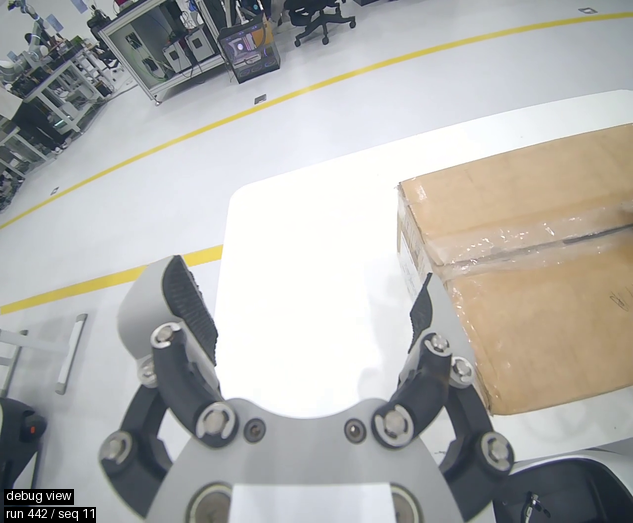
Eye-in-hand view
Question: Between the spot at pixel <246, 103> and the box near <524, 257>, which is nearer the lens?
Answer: box near <524, 257>

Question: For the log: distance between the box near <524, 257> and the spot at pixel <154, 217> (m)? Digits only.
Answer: 2.0

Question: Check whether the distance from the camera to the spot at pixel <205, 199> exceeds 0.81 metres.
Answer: Yes.

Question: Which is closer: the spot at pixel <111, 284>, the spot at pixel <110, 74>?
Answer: spot at pixel <111, 284>

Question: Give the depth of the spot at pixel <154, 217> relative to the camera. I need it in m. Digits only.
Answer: 1.7

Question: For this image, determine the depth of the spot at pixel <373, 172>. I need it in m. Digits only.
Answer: 0.5

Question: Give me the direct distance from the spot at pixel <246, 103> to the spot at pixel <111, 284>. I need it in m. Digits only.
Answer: 1.9

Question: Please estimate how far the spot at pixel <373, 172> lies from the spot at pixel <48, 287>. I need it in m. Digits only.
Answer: 2.6

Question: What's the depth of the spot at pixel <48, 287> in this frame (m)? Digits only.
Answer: 1.7

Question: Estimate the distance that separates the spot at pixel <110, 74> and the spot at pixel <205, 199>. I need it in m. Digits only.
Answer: 4.9

